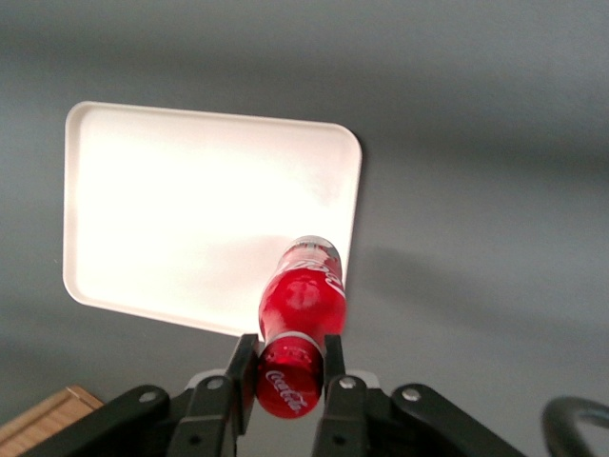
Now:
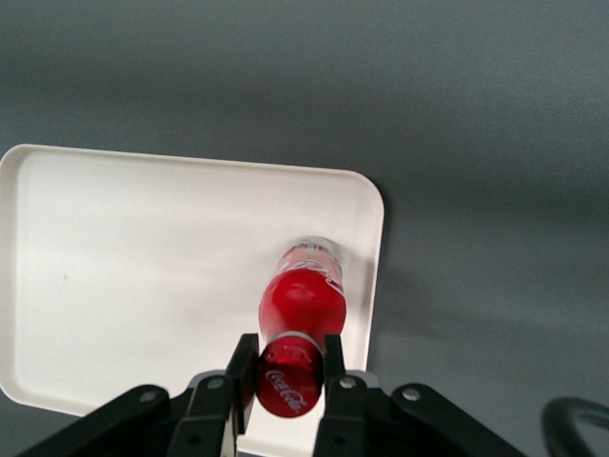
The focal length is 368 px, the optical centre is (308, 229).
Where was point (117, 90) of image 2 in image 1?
[157, 59]
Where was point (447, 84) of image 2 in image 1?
[411, 57]
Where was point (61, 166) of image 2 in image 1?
[113, 118]
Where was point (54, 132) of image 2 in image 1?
[108, 92]
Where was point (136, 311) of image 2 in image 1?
[170, 233]
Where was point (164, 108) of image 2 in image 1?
[194, 73]
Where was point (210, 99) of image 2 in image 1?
[230, 67]
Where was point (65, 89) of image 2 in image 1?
[116, 57]
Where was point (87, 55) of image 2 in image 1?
[134, 30]
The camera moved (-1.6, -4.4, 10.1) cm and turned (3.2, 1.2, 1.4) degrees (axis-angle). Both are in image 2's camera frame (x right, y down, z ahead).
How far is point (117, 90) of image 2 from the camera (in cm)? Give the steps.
Match in image 1: (157, 59)
Lens distortion: small
Corrected for the turn = (157, 59) rotated by (-3.2, -1.2, -1.4) degrees = (148, 86)
Shift in x = 148 - 117 = 31 px
Pixels from centre = 148 - 308 = -160 px
Depth = (focal length * move right - pixels from centre * move ahead) / shift = (368 * (-1.6) - (-160) * 10.1) / 31 = (-588.8 - (-1616)) / 31 = 1027.2 / 31 = 33.1 cm
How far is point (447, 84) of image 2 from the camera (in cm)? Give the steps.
Match in image 1: (411, 57)
Lens distortion: small
Corrected for the turn = (411, 57) rotated by (-3.2, -1.2, -1.4) degrees = (397, 80)
Shift in x = 397 - 447 = -50 px
Pixels from centre = 397 - 308 = 89 px
Depth = (focal length * move right - pixels from centre * move ahead) / shift = (368 * (-1.6) - 89 * 10.1) / (-50) = (-588.8 - 898.9) / (-50) = -1487.7 / (-50) = 29.8 cm
